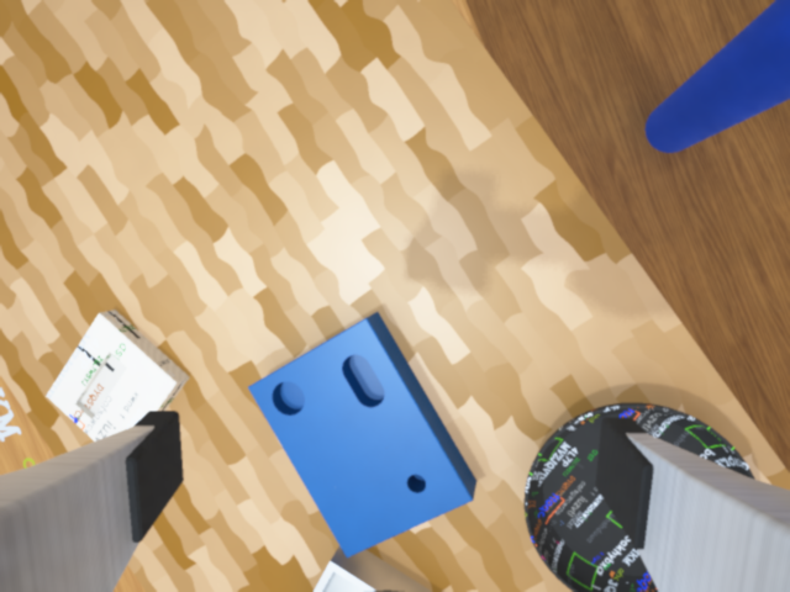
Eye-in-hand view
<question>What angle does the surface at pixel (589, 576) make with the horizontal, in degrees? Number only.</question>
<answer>56</answer>
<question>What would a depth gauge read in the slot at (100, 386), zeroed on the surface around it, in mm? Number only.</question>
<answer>4</answer>
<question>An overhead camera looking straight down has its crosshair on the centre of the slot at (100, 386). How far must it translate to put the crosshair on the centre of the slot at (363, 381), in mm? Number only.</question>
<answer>150</answer>
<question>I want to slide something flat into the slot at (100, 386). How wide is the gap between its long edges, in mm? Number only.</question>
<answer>13</answer>
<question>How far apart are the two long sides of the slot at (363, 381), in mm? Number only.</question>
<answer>14</answer>
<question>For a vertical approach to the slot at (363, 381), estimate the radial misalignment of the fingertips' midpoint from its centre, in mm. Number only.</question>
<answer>46</answer>
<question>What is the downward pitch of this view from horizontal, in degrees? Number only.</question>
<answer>75</answer>
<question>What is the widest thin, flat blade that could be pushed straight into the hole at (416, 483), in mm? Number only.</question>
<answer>9</answer>
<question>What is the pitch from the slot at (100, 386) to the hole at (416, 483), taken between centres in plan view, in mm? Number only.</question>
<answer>178</answer>
